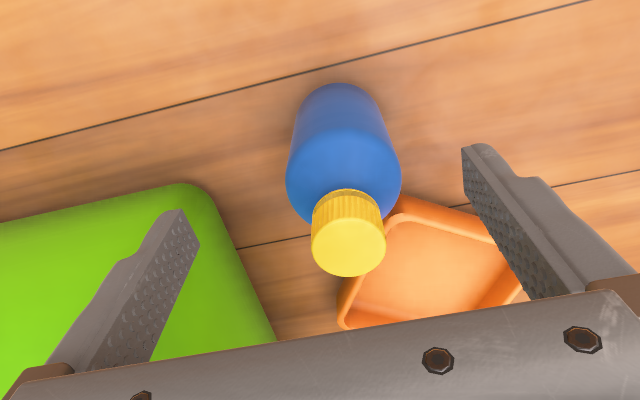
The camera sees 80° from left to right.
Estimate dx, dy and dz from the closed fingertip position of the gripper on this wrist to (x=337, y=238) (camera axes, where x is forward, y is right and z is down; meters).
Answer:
(-0.016, 0.006, 0.014)

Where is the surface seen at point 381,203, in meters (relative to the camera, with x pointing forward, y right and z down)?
(0.170, 0.027, 0.002)

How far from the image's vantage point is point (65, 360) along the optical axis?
0.097 meters

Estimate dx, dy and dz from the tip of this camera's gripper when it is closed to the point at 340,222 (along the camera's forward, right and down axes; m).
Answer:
(-0.020, 0.007, 0.008)

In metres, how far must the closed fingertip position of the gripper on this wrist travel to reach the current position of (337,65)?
0.114

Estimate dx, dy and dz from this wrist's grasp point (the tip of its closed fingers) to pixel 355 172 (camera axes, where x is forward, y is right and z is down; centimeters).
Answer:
(0.7, 1.5, -1.1)

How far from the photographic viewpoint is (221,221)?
28.6 cm

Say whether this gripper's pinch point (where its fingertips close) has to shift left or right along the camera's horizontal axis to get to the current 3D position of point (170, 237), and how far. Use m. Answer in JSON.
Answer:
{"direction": "left", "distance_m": 0.056}

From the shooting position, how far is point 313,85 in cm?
24.1

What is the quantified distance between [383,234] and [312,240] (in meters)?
0.026

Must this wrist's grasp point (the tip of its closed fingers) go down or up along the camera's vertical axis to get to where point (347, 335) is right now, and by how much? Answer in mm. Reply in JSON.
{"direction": "down", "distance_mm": 24}

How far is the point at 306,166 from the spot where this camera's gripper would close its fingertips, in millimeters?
21

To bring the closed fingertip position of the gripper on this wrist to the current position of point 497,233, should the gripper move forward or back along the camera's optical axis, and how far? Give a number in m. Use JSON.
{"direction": "back", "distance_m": 0.036}

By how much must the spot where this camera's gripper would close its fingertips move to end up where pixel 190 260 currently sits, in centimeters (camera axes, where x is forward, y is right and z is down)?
(0.0, -5.2, 2.4)

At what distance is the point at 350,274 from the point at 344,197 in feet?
0.097

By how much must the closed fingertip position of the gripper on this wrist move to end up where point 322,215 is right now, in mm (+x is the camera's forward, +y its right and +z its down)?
(-11, 1, 6)

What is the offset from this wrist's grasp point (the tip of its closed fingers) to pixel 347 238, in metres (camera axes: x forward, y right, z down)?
(-0.016, 0.010, 0.014)

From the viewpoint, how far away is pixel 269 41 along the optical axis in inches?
8.96

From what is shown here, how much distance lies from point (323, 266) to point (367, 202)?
0.030 metres

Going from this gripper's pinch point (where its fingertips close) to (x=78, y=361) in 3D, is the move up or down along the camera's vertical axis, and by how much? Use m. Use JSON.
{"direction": "down", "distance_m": 0.040}
